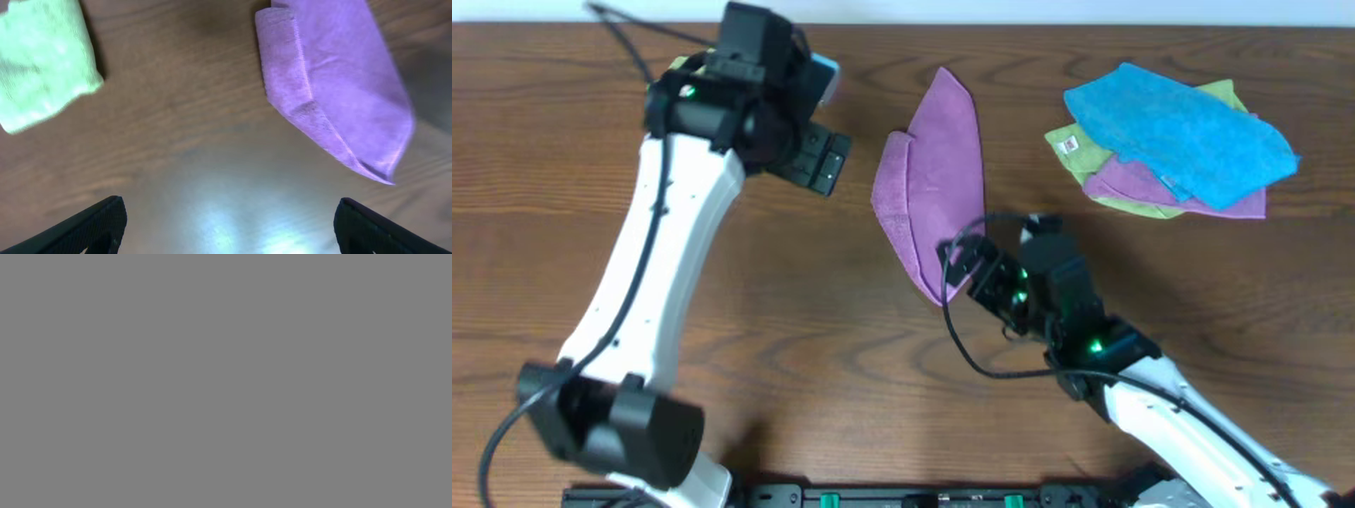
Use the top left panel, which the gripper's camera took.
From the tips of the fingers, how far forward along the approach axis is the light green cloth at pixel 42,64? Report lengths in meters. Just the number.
0.222

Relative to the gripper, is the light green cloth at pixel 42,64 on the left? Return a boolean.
True

